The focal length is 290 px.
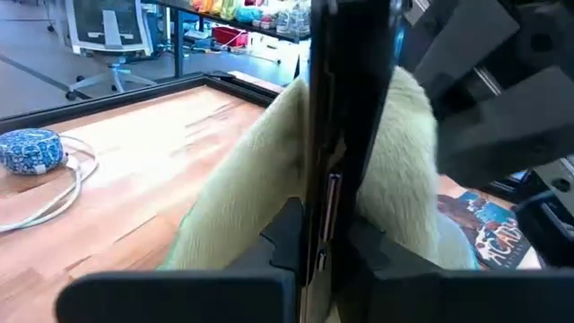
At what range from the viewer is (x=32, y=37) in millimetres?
3528

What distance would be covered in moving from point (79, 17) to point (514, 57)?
2848 millimetres

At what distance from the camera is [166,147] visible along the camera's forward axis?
0.47 metres

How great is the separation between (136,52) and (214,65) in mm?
1390

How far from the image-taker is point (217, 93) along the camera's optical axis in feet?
2.33

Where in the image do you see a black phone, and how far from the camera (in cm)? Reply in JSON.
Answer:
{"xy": [345, 108], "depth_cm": 5.4}

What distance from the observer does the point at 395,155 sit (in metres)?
0.08

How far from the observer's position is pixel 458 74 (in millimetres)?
118

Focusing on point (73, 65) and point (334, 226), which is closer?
point (334, 226)

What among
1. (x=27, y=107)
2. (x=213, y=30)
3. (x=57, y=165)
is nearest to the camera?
(x=57, y=165)

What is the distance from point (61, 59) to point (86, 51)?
1230mm

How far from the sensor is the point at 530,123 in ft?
0.33

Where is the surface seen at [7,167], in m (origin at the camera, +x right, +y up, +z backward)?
(-0.333, -0.004, -0.340)

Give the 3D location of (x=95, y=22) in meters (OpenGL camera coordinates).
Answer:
(-1.499, 1.094, -2.223)

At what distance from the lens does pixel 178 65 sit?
3316 mm

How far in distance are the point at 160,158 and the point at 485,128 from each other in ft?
1.40

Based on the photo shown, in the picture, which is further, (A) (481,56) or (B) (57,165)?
(B) (57,165)

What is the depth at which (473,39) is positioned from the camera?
11.4 centimetres
